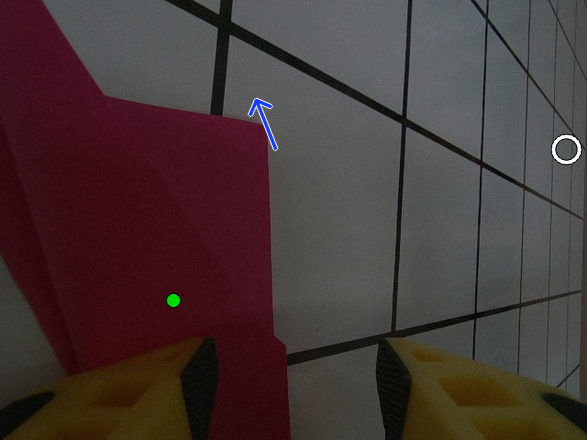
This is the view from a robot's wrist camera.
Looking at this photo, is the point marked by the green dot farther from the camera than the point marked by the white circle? nope
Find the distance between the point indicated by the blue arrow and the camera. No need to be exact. 111 mm
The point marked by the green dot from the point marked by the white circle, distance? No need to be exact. 500 mm
